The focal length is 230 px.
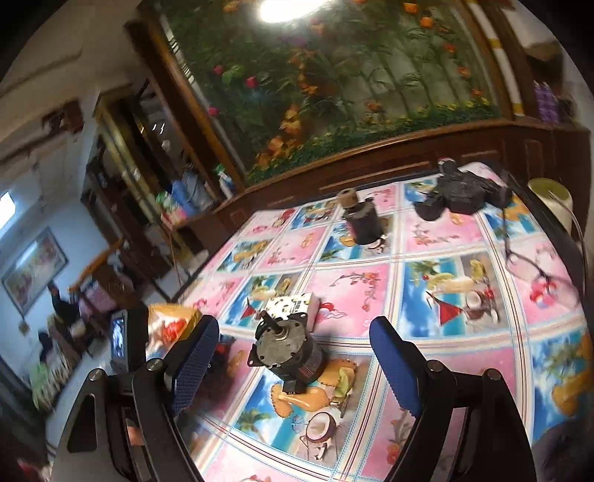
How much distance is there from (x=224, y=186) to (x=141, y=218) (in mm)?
3175

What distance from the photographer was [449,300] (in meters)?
0.21

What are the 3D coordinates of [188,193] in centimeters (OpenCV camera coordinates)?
(-85.9, -51.1, 167.6)

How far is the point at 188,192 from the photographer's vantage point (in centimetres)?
167.1

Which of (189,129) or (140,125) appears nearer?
(189,129)

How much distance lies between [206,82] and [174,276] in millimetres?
2826

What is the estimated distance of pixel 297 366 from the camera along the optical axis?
20.0cm

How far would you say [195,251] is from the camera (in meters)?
2.24

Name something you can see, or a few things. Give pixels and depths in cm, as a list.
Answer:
- motor (288, 352): 20.1 cm

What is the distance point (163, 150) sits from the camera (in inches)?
77.75

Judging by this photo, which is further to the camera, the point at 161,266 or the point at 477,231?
the point at 161,266

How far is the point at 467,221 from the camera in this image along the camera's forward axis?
289 millimetres

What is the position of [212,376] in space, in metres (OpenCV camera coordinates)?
(-0.118, 0.176, 0.285)

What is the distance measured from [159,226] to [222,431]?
250.3 centimetres

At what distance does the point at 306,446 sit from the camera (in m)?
0.16

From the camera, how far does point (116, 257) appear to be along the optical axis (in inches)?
150.59

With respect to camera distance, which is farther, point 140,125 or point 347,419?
point 140,125

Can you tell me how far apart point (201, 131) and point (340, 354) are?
73.92 inches
